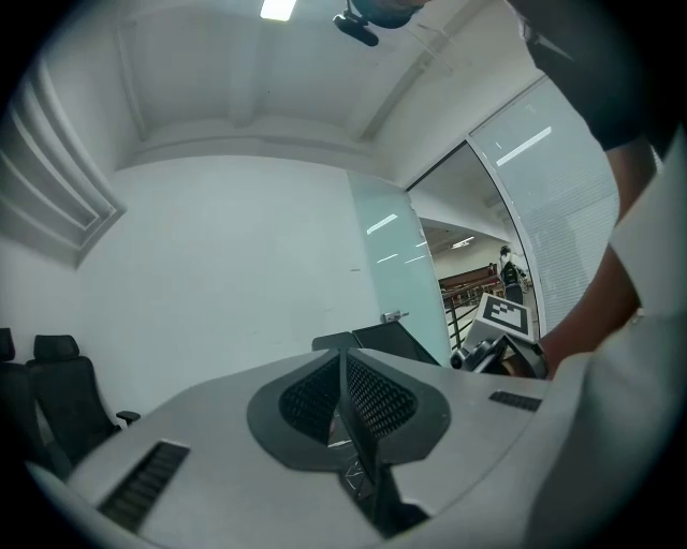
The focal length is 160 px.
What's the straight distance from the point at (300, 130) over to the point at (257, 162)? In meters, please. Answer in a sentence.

The Euclidean distance from the point at (300, 130) to the point at (257, 162) measures 0.93 metres.

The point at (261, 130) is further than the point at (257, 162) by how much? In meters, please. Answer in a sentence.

Subtracting the depth of the point at (257, 162) from that of the point at (261, 130) gives 0.22 metres.

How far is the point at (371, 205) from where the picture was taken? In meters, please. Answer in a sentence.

Measured from the camera, the point at (371, 205) is 1.41 metres away.

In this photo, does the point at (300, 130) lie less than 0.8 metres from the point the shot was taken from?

no

